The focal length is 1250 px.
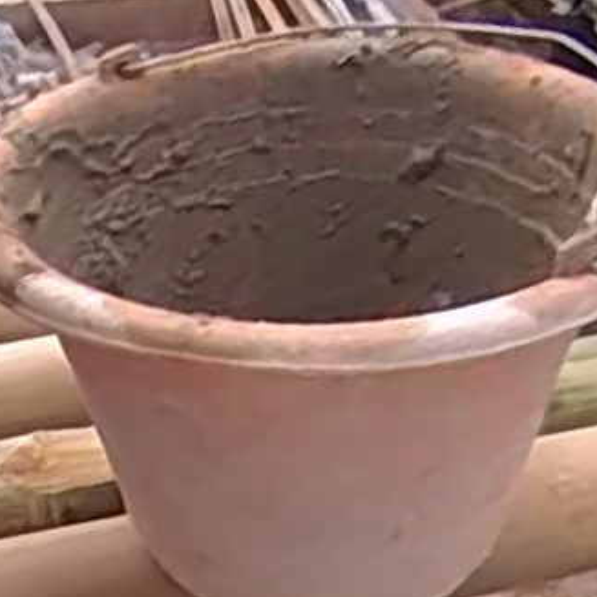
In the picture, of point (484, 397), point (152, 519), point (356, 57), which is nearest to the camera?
point (484, 397)

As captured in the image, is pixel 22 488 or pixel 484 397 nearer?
pixel 484 397

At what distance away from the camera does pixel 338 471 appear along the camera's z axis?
402 mm

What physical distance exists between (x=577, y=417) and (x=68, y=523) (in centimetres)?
24.3

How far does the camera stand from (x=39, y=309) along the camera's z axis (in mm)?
370

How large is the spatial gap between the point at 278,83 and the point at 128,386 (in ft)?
0.652

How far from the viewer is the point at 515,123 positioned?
1.689 feet

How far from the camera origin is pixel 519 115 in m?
0.513

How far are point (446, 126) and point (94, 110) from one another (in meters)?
0.150

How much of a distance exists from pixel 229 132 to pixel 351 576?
0.677ft

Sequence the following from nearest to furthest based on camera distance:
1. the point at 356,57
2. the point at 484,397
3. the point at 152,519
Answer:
the point at 484,397
the point at 152,519
the point at 356,57

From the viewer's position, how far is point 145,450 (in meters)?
0.427

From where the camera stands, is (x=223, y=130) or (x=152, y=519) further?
(x=223, y=130)

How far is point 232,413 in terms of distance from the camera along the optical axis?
0.383 meters

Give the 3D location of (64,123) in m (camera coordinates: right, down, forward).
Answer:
(-0.095, -0.071, 0.503)

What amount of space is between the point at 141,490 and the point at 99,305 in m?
0.111

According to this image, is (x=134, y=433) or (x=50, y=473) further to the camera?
(x=50, y=473)

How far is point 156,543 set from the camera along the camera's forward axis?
0.470 meters

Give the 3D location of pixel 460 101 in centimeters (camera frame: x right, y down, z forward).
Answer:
(6.9, -8.4, 53.5)

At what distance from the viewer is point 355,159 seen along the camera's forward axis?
558 millimetres

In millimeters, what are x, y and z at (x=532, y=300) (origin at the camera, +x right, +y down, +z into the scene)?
(65, 0, 355)

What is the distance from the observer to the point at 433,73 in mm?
542

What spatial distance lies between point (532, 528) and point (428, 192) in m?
0.161
